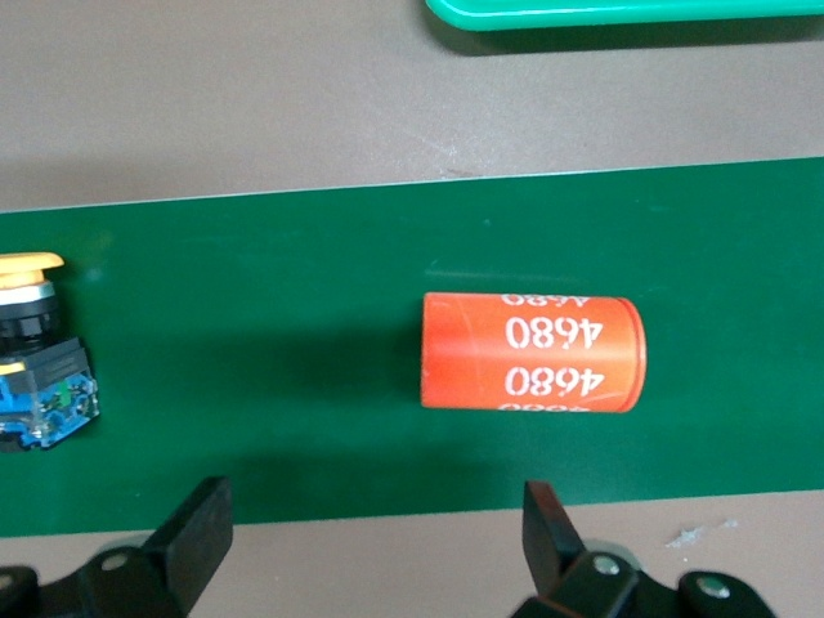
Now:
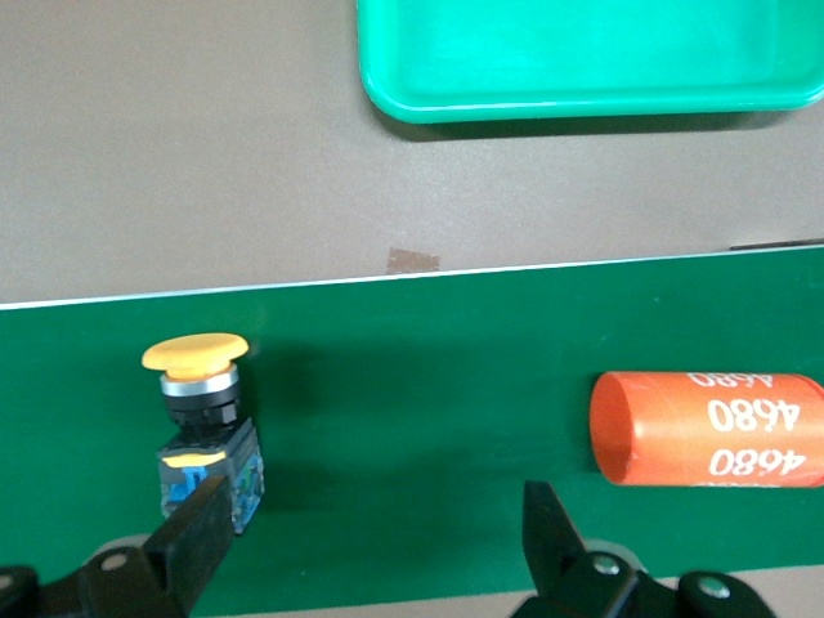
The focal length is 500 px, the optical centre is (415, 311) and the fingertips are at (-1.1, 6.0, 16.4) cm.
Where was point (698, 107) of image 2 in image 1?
[772, 10]
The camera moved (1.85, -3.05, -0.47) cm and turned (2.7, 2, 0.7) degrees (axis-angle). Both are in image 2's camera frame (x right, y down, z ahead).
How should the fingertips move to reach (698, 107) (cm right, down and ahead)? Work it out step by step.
Same point in image 1: (772, 10)
Lens distortion: small
Without the rotation = (772, 10) rotated by (-2.7, -2, -0.7) degrees = (734, 44)
Disparity in y = 44 − 107 = -63 px
Pixels from centre = 44 − 311 = -267 px
Depth = (focal length × move down − pixels from centre × move ahead) ÷ disparity = (500 × (-3.05) − (-267) × (-0.47)) ÷ (-63) = (-1525 − 125.49) ÷ (-63) = -1650.49 ÷ (-63) = 26.2 cm
Right of the camera ≈ 15.0 cm
Down from the camera ≈ -10.8 cm
From the fingertips = (right, down, depth) − fingertips = (15.0, -10.8, 26.2) − (-1.1, 6.0, 16.4) = (16.1, -16.8, 9.8) cm
Would the fingertips close on that exact spot? no
